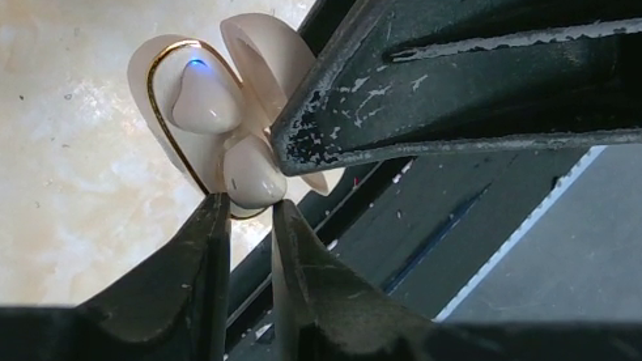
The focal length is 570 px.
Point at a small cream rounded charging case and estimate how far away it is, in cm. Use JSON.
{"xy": [208, 103], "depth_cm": 13.3}
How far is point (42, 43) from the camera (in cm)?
23.5
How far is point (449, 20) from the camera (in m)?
0.111
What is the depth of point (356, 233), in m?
0.343
